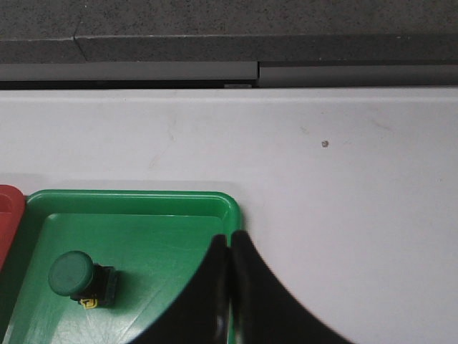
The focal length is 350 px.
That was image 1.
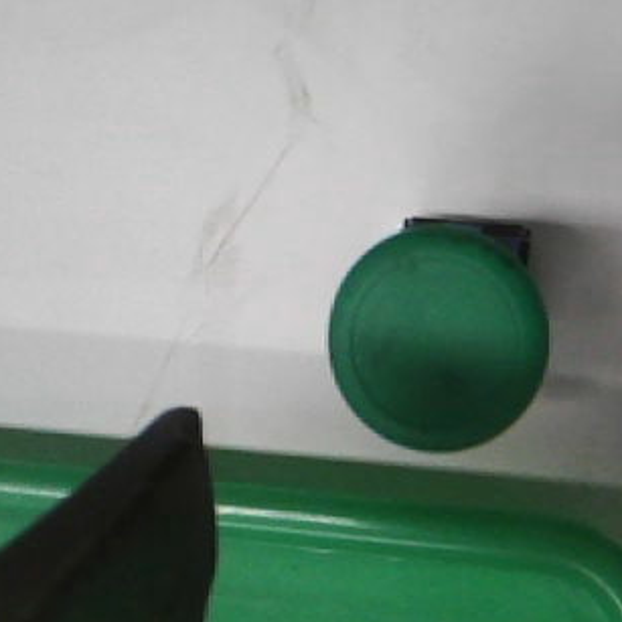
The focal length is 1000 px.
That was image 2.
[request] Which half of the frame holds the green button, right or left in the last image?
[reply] right
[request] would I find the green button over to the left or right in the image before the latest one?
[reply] left
